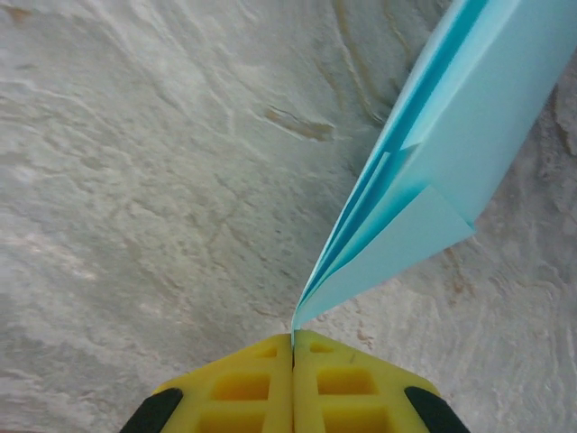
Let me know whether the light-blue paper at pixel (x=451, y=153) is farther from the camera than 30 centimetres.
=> Nope
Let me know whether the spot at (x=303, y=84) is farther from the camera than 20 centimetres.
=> Nope
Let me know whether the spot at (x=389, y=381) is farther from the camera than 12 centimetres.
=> Nope
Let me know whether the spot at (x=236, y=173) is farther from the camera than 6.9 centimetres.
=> Yep
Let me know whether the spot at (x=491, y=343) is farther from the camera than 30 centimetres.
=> Nope
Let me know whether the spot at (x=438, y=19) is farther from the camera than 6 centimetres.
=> Yep
